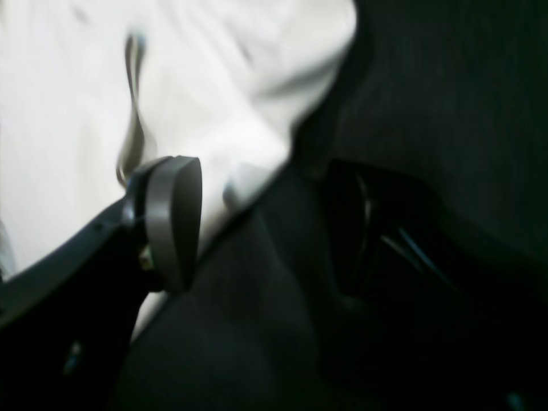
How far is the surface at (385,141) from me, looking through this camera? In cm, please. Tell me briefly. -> It's about 10.6 centimetres away.
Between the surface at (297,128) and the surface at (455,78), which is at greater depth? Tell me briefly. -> My answer is the surface at (297,128).
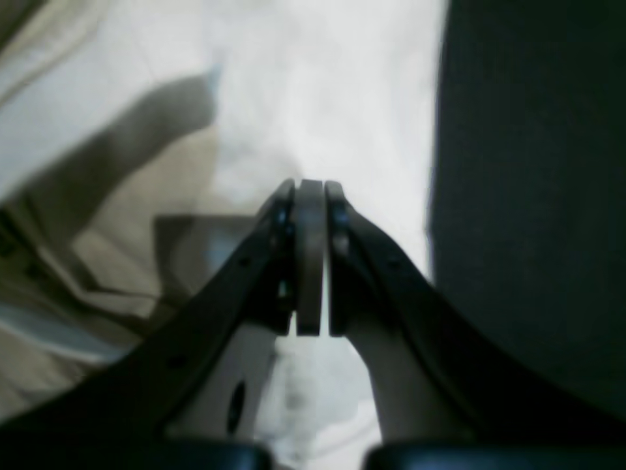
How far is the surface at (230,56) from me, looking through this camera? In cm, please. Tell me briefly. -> It's about 14.0 centimetres away.
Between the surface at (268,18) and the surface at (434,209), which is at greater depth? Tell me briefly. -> My answer is the surface at (434,209).
